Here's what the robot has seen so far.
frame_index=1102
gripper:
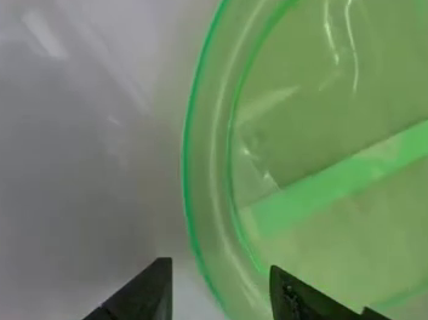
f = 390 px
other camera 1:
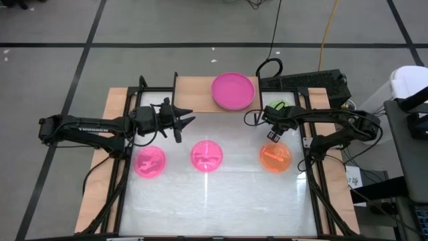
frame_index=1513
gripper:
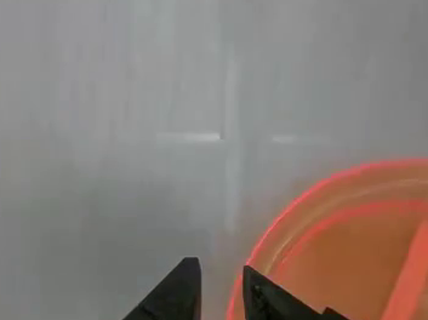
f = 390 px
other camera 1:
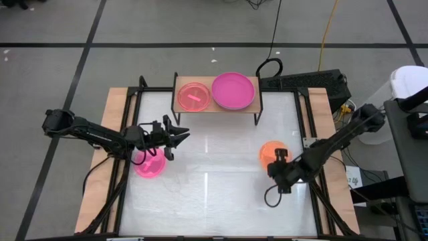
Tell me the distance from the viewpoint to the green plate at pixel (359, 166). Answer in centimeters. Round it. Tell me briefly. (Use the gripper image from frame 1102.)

Estimated at 14 centimeters.

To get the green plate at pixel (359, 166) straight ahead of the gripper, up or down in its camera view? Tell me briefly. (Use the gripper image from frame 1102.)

Up in the wrist-cam view.

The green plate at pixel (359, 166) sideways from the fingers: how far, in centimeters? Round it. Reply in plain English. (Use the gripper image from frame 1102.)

5 centimeters to the right to line up with the green plate at pixel (359, 166).

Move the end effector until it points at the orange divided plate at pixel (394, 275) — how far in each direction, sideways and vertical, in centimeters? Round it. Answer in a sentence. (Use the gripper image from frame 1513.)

Translate 8 centimeters to the right and 3 centimeters down.

